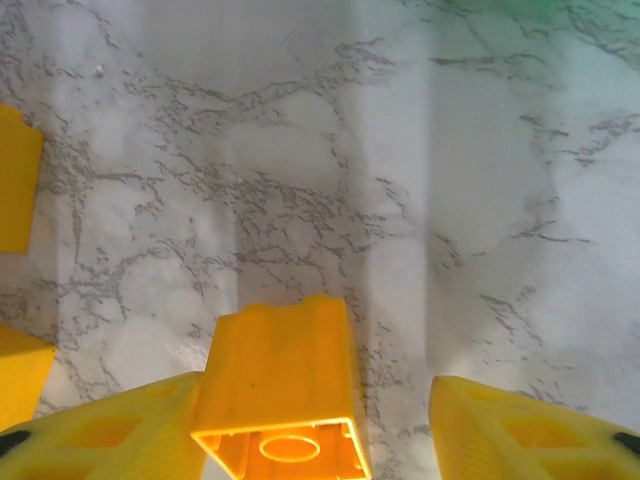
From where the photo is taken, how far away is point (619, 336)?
0.093 metres

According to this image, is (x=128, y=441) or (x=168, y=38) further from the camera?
(x=168, y=38)

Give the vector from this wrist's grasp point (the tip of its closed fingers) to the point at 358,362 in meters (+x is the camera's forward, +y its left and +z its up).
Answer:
(0.008, -0.009, 0.005)

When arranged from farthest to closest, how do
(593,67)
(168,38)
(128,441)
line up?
(168,38), (593,67), (128,441)

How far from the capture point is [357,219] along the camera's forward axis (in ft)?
0.346

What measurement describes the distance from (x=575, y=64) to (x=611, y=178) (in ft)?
0.103

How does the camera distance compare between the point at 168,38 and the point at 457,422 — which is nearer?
the point at 457,422

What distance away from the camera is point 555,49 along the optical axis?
0.338ft

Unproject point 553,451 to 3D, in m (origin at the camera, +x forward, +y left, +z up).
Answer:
(0.059, -0.035, -0.032)

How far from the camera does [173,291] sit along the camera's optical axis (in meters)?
0.111

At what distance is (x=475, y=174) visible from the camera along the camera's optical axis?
102mm

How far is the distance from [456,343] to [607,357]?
35mm

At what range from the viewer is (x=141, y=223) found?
0.115 m

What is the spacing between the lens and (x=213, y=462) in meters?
0.104

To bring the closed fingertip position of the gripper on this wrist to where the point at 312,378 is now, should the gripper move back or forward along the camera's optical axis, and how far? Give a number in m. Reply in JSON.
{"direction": "back", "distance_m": 0.018}

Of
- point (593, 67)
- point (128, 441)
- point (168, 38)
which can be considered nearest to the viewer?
point (128, 441)

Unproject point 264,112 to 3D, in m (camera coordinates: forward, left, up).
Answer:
(0.113, 0.016, 0.038)

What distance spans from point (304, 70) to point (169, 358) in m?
0.090

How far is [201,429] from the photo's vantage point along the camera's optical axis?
7.3 cm

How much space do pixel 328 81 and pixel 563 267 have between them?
0.259 ft

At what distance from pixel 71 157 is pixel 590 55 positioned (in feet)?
0.494

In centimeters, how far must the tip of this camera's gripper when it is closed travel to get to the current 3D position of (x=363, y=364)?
1.4

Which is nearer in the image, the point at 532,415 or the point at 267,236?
the point at 532,415

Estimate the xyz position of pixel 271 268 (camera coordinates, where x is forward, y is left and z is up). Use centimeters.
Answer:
(10.7, 1.3, -0.7)

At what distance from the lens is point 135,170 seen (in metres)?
0.117

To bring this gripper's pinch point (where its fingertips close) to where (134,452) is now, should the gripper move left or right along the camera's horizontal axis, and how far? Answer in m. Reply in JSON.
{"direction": "left", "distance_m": 0.028}

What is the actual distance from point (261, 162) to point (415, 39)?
2.17 inches
